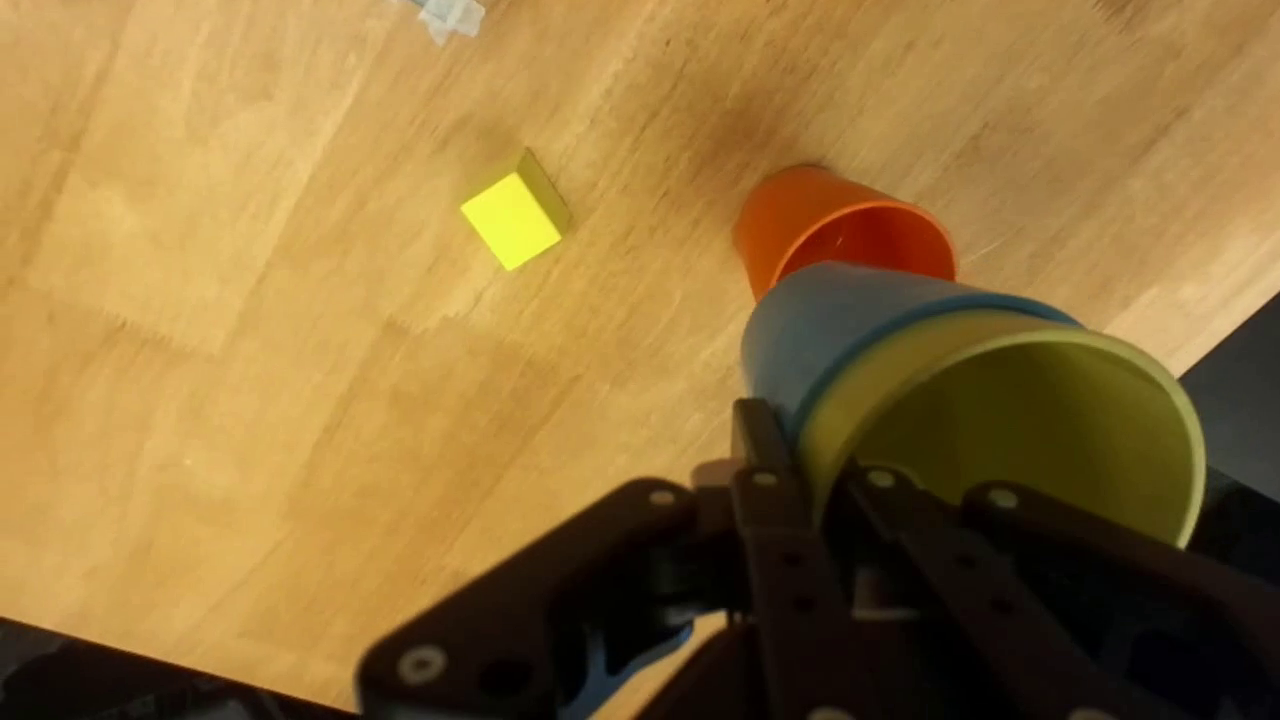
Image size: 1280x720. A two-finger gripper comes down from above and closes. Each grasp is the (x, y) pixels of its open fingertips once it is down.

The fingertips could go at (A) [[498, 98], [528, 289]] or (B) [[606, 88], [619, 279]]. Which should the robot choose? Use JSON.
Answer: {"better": "A", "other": "misses"}

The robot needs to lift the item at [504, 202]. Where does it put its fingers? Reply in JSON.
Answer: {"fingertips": [[464, 233], [570, 171]]}

